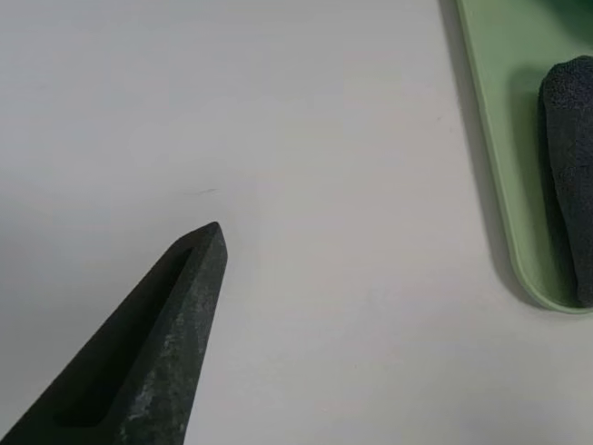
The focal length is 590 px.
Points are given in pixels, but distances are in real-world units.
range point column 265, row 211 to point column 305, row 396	9.4cm
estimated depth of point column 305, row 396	28.5cm
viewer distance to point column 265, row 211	30.2cm
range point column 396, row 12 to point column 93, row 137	17.1cm
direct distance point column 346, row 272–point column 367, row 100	9.4cm
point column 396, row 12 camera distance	32.8cm
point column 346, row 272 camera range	29.8cm
